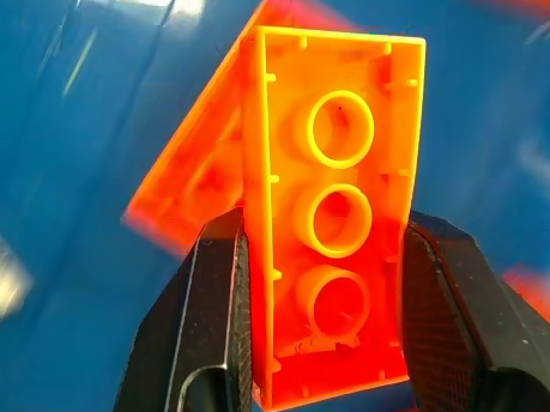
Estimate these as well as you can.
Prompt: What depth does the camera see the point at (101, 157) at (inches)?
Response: Around 4.8 inches.

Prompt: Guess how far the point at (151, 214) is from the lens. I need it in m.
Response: 0.122 meters.

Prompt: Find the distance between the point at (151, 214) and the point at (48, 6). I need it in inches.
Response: That's roughly 2.5 inches.

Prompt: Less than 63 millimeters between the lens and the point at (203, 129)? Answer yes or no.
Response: no

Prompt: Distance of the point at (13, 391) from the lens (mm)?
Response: The depth is 116 millimeters.

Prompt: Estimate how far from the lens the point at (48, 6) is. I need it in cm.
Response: Roughly 12.2 centimeters from the viewpoint.

